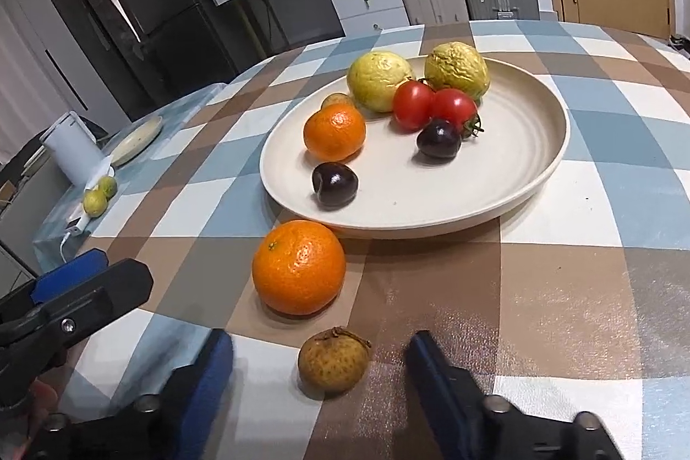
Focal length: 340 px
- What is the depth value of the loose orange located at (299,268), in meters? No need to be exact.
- 0.14 meters
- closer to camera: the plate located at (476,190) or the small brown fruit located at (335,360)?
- the small brown fruit
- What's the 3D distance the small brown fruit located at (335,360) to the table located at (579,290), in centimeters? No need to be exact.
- 11 centimeters
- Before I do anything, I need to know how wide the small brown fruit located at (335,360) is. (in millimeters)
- 25 millimeters
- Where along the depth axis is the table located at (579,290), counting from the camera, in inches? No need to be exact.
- 4 inches
